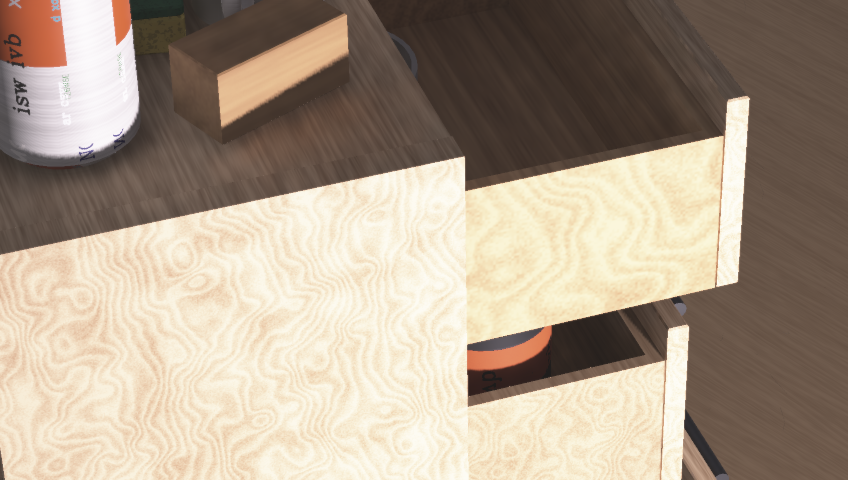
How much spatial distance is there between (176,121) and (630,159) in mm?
229

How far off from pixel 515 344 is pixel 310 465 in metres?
0.14

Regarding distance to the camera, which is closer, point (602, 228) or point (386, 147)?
point (386, 147)

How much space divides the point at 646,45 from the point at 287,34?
9.04 inches

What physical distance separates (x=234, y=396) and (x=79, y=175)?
5.35 inches

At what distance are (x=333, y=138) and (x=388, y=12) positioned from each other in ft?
1.09

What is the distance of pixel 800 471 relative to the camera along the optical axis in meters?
3.17

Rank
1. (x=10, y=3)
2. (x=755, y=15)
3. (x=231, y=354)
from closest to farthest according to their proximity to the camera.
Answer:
(x=10, y=3) → (x=231, y=354) → (x=755, y=15)

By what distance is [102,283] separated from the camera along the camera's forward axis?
1.28 meters

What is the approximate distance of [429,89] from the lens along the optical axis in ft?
5.25

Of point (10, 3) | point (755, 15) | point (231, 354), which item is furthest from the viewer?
point (755, 15)

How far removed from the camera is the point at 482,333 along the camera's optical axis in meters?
1.42

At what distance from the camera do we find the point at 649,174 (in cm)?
139.3

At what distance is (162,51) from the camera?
1.38 m

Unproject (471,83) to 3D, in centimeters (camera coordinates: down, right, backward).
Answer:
(-9.1, 2.8, -160.6)

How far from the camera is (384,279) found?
1338 mm

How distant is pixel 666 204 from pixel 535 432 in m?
0.15

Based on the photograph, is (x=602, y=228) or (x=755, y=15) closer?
(x=602, y=228)

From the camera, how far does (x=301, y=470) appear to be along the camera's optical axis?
4.569ft

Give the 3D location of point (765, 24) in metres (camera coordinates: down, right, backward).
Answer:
(-0.307, 0.486, -3.926)

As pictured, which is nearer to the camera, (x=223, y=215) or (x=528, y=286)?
(x=223, y=215)

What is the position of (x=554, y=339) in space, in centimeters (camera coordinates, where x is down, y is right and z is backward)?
(5.9, 7.7, -163.4)

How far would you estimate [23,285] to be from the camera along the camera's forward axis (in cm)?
126.9
